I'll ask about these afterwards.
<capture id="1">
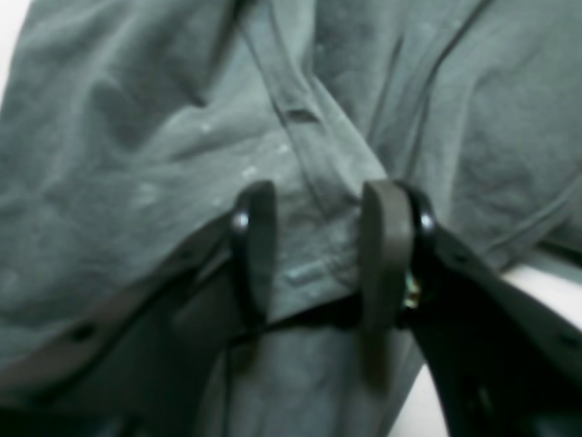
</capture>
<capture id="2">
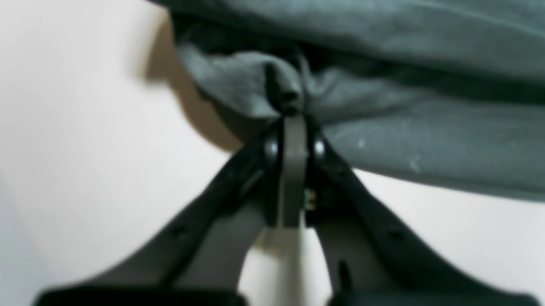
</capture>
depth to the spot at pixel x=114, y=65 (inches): 4.8
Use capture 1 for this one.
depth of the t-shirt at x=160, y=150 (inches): 5.1
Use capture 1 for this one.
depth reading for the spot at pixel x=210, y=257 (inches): 3.4
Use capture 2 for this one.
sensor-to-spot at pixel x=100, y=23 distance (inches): 4.8
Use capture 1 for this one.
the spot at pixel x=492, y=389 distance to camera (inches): 2.5
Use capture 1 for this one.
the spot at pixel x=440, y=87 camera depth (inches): 5.2
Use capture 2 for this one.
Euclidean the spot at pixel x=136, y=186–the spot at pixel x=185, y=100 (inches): 1.7
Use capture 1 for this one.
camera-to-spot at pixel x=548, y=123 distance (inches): 5.2
